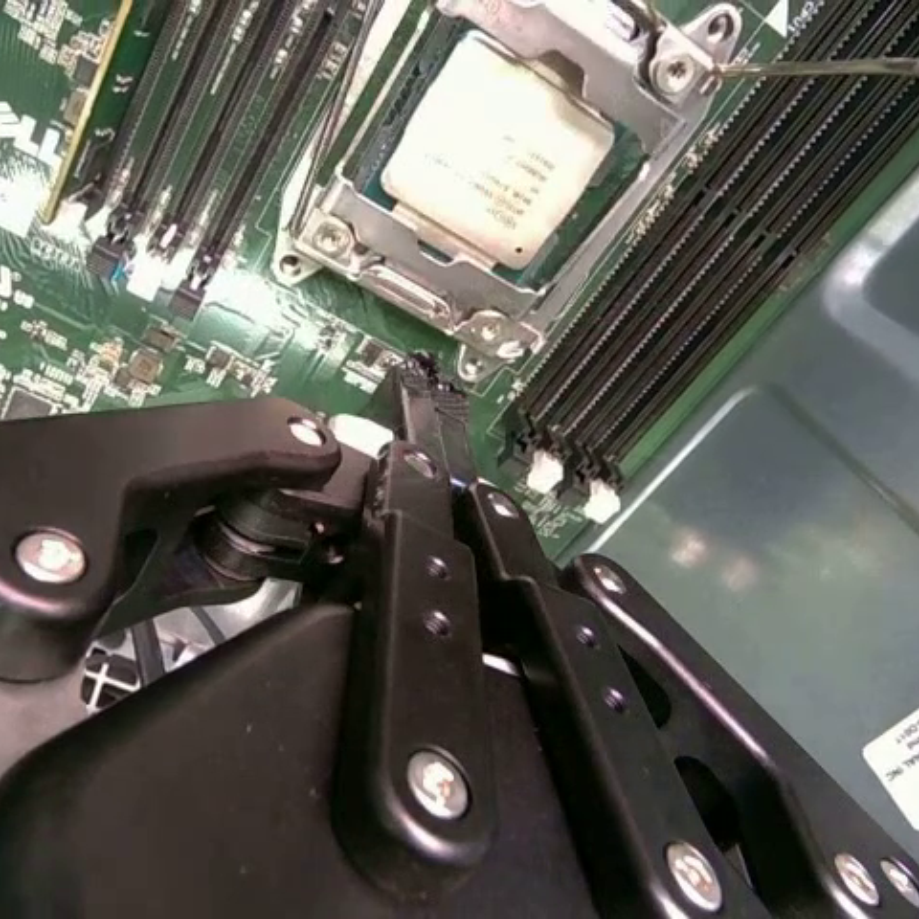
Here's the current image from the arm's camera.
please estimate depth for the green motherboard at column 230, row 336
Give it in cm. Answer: 20.1 centimetres.
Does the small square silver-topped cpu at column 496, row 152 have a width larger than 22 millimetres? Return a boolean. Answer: True
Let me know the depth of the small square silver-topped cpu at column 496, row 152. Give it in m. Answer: 0.170 metres.
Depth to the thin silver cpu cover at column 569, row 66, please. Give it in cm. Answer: 15.9 centimetres.
